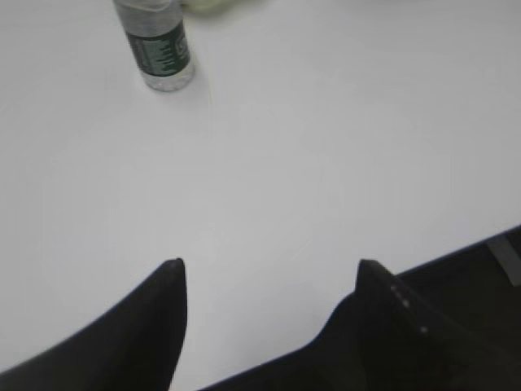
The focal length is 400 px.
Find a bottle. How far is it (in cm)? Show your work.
Location: (152, 22)
Opposite edges: (132, 49), (184, 31)
Size in pixels = sqrt((184 - 132)**2 + (49 - 31)**2) = 55 px
Real size ~ 5.4 cm
Distance = focal length * real size / size in pixels = 400 * 5.4 / 55 = 39.3 cm
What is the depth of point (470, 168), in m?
0.39
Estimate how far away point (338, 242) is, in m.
0.35
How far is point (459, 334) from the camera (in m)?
0.08
